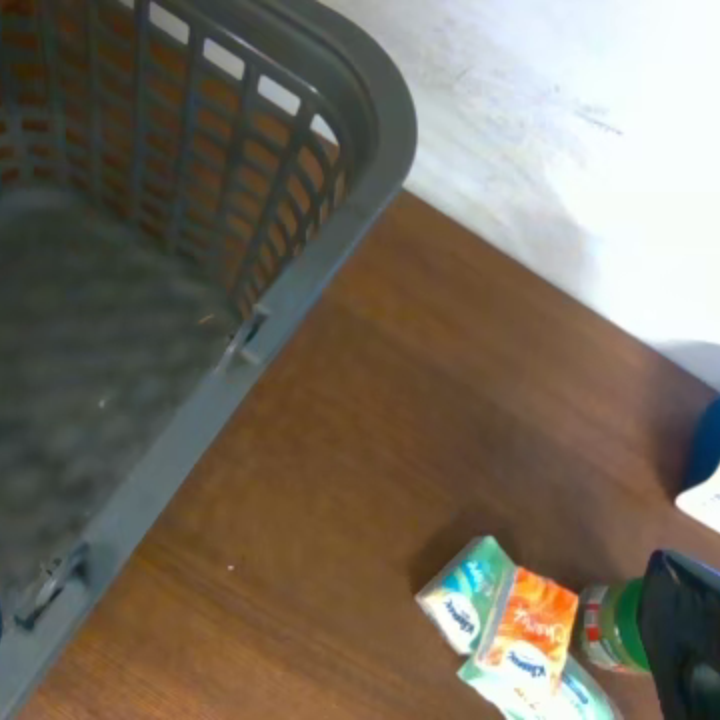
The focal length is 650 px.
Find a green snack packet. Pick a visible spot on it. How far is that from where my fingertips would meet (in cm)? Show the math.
Where the fingertips would meet: at (318, 591), depth: about 9.5 cm
Green snack packet: at (457, 597), depth: about 47.3 cm
Ahead = object depth - fingertip depth = 47.3 - 9.5 = 37.8 cm
Right of the fingertips: about 9.8 cm
Down from the fingertips: about 13.8 cm
Straight-line distance = sqrt(ahead^2 + right^2 + down^2) = sqrt(37.8^2 + 9.8^2 + 13.8^2) = 41.4 cm
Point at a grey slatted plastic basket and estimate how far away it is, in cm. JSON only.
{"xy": [35, 199], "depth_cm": 50.3}
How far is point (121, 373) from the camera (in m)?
0.47
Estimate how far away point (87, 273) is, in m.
0.50
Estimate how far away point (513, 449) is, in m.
0.56
